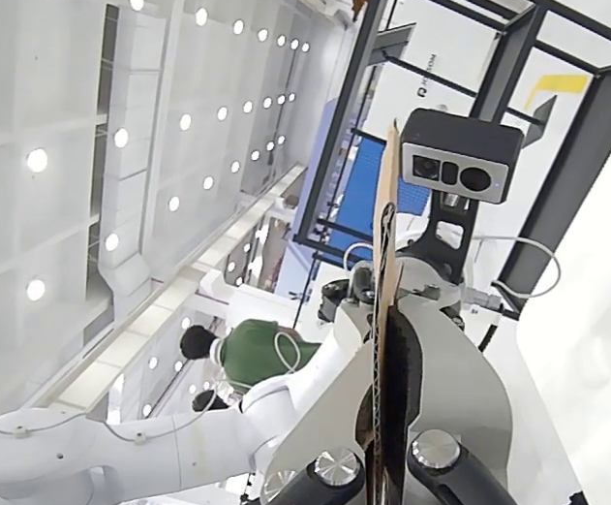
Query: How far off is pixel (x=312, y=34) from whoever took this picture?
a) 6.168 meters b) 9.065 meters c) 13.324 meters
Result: a)
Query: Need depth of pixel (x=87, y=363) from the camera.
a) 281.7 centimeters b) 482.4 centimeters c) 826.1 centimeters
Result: b)
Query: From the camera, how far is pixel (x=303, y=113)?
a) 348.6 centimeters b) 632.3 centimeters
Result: b)
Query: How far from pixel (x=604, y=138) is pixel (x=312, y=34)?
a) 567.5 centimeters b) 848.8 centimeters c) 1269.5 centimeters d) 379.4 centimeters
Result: a)
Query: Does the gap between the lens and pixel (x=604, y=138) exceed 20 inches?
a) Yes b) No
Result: a)
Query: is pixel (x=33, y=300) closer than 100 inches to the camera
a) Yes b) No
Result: b)
